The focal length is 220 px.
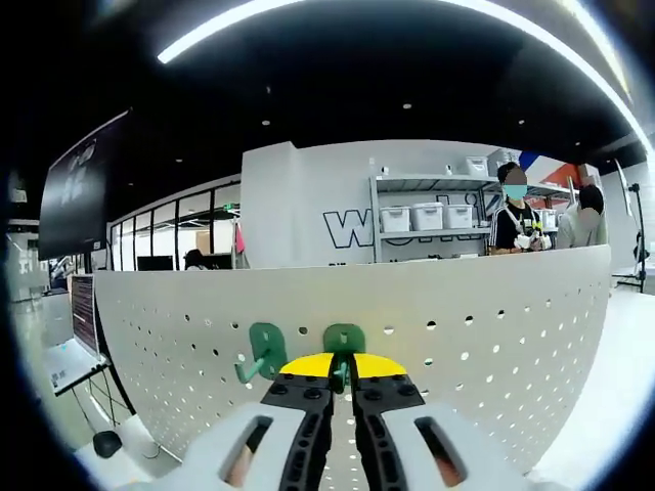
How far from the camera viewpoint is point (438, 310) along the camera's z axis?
4.45 inches

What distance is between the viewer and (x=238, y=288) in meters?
0.128

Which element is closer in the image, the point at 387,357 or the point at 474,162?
the point at 387,357

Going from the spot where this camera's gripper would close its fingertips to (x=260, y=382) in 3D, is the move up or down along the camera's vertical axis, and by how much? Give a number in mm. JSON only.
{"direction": "down", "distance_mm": 39}

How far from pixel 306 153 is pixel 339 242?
4.185 ft

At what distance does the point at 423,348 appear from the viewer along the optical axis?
11.4 cm

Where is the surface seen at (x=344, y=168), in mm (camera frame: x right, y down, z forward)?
(61, -1058, 2607)

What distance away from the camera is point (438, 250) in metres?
2.411

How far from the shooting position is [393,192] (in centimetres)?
249.1

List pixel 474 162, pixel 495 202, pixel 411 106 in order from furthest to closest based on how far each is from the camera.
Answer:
pixel 495 202 > pixel 411 106 > pixel 474 162

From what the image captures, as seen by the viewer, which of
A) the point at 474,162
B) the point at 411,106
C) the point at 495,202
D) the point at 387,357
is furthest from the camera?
the point at 495,202

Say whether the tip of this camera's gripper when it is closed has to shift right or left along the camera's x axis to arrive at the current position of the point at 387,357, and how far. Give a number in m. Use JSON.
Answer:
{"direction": "right", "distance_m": 0.017}

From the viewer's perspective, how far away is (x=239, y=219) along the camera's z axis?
255.1cm

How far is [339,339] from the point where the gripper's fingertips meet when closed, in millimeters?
15

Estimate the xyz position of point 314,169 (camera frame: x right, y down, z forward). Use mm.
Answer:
(-320, -1063, 2642)

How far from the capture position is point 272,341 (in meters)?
0.125

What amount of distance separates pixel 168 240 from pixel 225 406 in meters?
4.691

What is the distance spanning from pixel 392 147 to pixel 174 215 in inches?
159.94

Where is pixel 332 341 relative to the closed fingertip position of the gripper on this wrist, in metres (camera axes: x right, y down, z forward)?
(-0.016, -0.003, -0.008)

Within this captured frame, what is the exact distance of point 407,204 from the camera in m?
2.494

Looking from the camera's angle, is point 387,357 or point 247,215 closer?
point 387,357

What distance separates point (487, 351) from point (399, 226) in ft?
6.338

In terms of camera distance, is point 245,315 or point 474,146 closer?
point 245,315

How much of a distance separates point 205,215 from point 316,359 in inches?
159.50

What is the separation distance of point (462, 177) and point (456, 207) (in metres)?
0.389

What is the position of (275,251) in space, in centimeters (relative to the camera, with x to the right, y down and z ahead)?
(-76.0, -0.6, 251.1)

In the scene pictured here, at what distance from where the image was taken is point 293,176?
257.3 centimetres
